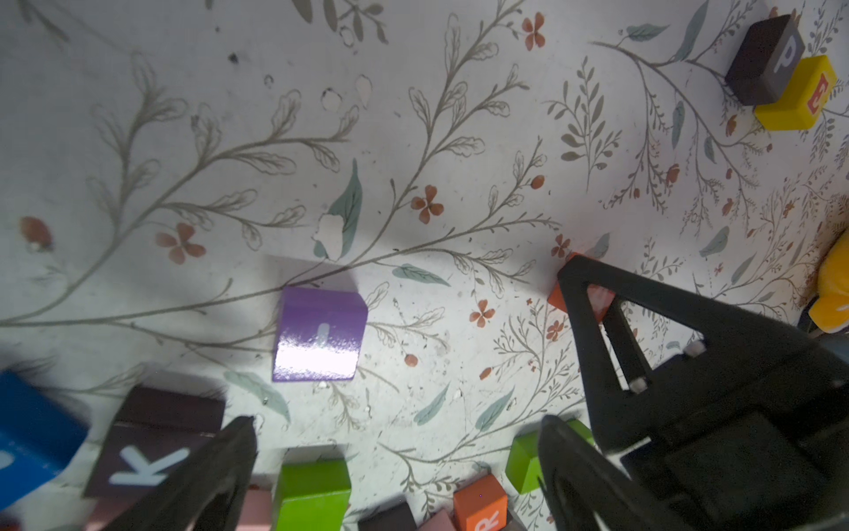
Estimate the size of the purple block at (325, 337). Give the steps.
Actual size ~ 2.9 cm
Endpoints: (278, 333), (361, 341)
Size in pixels = sqrt((361 - 278)**2 + (341 - 333)**2) = 83 px
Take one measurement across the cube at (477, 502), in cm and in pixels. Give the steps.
Actual size ~ 3.3 cm
Endpoints: (454, 502), (507, 502)
Size in pixels = 507 - 454 = 53 px
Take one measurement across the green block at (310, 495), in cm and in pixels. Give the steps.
Actual size ~ 3.1 cm
Endpoints: (275, 495), (349, 495)
Size in pixels = 349 - 275 = 74 px
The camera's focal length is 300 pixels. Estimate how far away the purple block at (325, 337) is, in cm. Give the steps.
Depth = focal length * actual size / size in pixels = 300 * 2.9 / 83 = 10.5 cm
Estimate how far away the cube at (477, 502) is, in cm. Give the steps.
Depth = focal length * actual size / size in pixels = 300 * 3.3 / 53 = 18.7 cm
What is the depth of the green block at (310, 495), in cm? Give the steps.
Depth = focal length * actual size / size in pixels = 300 * 3.1 / 74 = 12.6 cm
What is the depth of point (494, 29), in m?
0.112
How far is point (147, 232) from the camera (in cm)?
9.0
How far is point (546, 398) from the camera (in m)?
0.195
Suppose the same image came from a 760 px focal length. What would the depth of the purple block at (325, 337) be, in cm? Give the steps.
Depth = focal length * actual size / size in pixels = 760 * 2.9 / 83 = 26.6 cm
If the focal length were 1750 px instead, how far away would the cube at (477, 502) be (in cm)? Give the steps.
Depth = focal length * actual size / size in pixels = 1750 * 3.3 / 53 = 109.0 cm
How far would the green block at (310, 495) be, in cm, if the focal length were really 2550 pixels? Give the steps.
Depth = focal length * actual size / size in pixels = 2550 * 3.1 / 74 = 106.8 cm
